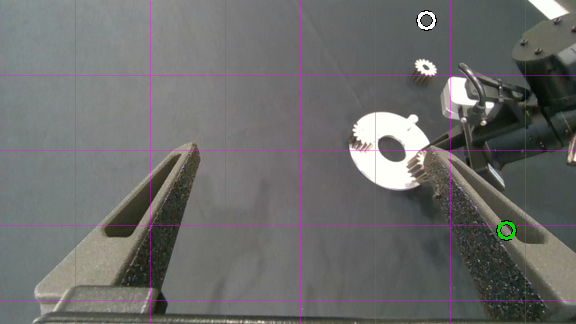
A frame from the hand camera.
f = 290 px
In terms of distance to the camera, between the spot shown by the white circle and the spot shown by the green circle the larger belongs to the spot shown by the white circle.
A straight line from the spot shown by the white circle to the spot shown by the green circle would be 72.6 cm long.
